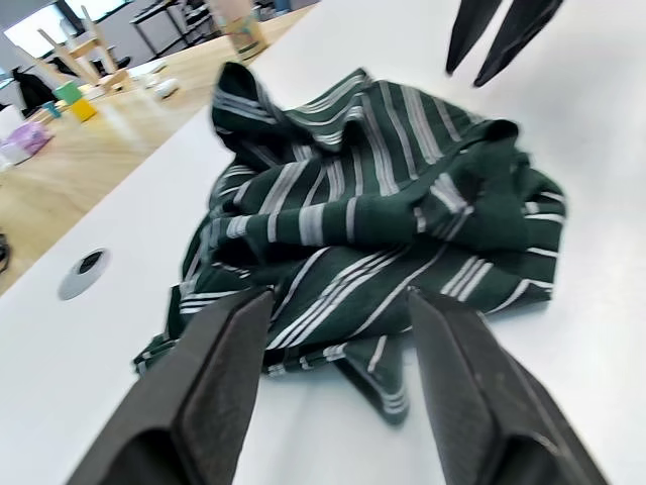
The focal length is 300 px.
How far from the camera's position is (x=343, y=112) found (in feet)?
0.805

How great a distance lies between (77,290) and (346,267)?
11.04 inches

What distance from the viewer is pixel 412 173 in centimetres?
19.5

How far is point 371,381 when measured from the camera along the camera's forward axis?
13.0 cm

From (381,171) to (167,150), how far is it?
34.5 cm

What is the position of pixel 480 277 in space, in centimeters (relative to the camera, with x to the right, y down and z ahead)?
(6.8, 0.6, 13.8)

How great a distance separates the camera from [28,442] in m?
0.197

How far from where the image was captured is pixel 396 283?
5.66 inches

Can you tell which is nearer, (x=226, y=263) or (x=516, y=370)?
(x=516, y=370)

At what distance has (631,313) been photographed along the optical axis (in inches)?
4.75

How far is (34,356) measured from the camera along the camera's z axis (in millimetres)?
250

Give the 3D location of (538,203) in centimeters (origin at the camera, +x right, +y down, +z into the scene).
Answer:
(10.6, -3.0, 15.5)

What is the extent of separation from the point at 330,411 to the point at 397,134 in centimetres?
18.1

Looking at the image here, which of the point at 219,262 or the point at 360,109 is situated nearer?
the point at 219,262

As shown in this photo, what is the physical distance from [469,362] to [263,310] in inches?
2.23

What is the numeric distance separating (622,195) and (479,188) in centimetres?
7.1

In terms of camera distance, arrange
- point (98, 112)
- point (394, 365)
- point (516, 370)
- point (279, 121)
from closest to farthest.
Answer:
point (516, 370) → point (394, 365) → point (279, 121) → point (98, 112)

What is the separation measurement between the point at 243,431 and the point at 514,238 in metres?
0.135

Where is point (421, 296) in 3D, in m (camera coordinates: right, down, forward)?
(0.026, 0.010, 0.088)

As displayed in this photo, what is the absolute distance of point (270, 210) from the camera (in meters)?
0.195

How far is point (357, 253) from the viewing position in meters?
0.153

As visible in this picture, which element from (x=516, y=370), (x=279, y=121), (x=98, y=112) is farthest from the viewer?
(x=98, y=112)

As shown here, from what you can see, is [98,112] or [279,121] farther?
[98,112]
